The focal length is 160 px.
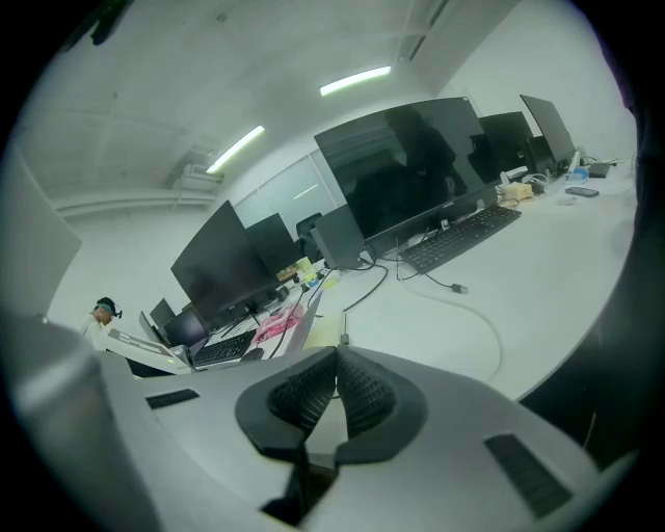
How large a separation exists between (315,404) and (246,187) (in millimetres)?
4134

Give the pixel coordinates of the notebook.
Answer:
(304, 321)

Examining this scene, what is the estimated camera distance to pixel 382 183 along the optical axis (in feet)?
1.437

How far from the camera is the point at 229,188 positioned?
315.9cm

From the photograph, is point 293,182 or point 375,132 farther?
point 293,182

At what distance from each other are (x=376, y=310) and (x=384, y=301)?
0.103 feet

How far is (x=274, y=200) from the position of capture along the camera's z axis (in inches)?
125.60

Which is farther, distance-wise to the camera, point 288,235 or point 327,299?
point 288,235

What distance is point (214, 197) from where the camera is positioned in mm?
3184

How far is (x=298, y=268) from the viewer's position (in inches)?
48.56

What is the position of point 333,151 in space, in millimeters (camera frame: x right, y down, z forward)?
(-5, -350, 414)

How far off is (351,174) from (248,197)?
12.074 feet

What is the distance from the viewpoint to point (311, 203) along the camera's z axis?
3157 mm

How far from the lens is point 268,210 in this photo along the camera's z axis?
3.263 m

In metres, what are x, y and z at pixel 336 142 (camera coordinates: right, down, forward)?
(0.005, -0.377, 0.406)

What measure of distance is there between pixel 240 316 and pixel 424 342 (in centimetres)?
89.3

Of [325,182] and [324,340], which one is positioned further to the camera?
[325,182]

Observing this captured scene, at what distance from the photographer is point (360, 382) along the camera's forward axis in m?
0.076
